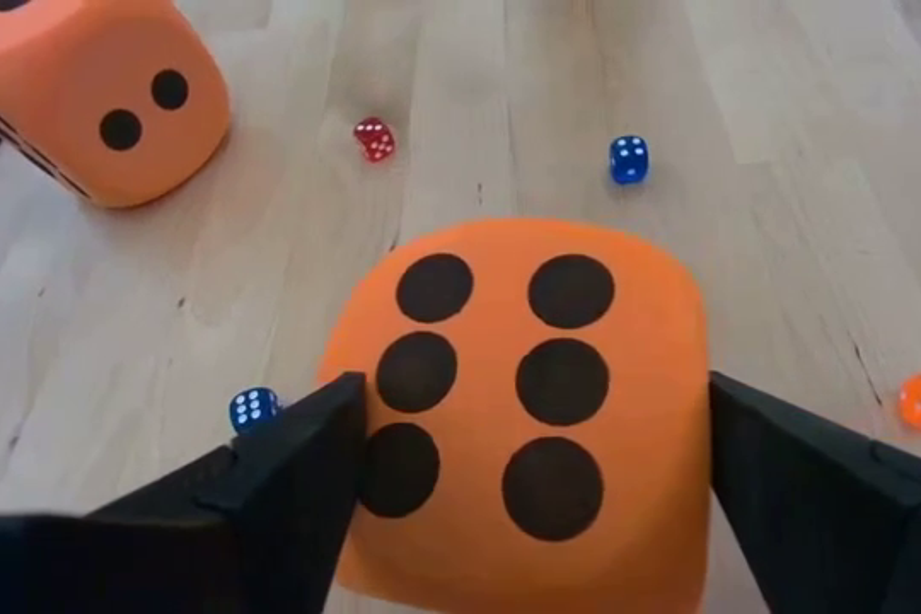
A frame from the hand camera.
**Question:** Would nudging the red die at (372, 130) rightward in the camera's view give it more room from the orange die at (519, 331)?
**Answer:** no

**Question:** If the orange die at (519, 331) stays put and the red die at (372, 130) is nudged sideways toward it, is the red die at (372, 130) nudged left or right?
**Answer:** right

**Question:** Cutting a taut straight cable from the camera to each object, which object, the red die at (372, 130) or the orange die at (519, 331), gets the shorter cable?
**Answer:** the orange die

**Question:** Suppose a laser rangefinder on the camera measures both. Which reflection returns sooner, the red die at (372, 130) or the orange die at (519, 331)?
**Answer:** the orange die

